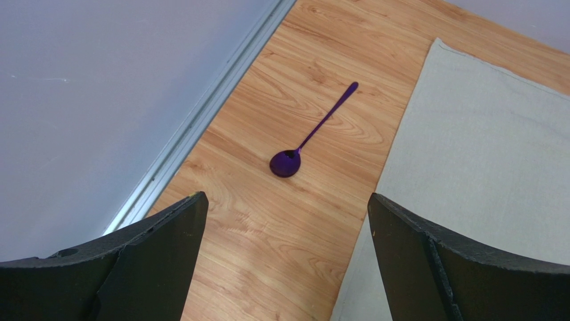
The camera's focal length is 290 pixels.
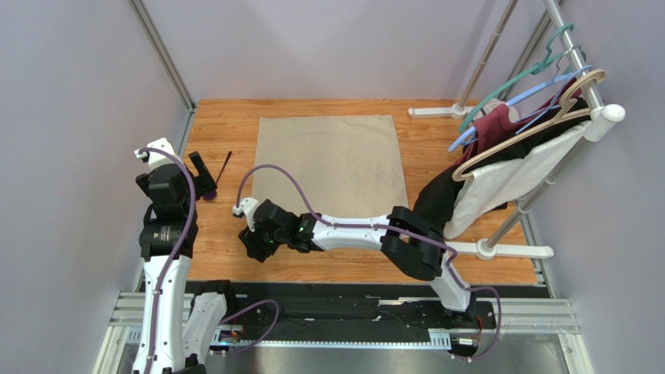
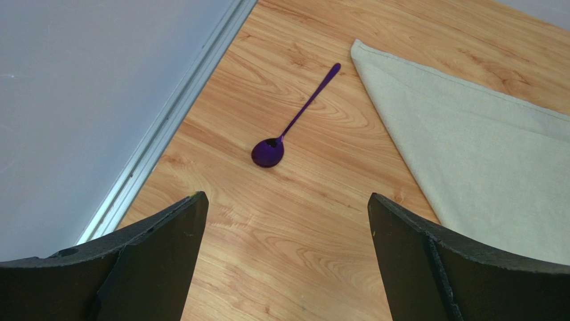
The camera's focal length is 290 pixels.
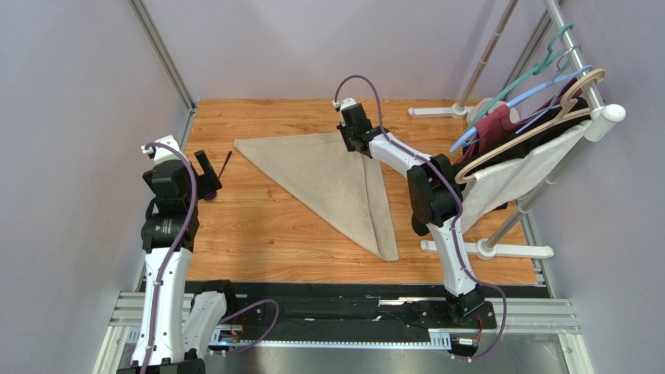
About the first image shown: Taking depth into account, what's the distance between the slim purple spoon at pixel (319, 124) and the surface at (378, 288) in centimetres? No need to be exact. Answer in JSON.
{"value_cm": 24}
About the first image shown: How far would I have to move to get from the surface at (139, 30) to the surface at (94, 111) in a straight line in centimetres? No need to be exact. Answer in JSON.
{"value_cm": 10}
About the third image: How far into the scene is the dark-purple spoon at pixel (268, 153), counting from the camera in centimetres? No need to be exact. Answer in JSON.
{"value_cm": 38}
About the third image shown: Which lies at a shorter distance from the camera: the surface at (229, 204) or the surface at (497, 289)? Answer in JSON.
{"value": "surface at (497, 289)"}
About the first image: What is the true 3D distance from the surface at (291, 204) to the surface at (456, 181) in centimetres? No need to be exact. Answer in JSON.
{"value_cm": 25}
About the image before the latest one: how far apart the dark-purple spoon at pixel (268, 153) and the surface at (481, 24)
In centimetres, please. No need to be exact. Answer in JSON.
{"value_cm": 44}
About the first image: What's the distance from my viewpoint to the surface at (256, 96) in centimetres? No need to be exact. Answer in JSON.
{"value_cm": 46}
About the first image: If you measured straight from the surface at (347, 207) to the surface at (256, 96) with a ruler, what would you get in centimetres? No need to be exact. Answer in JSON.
{"value_cm": 22}
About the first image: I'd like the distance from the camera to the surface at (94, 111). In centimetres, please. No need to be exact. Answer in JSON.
{"value_cm": 31}
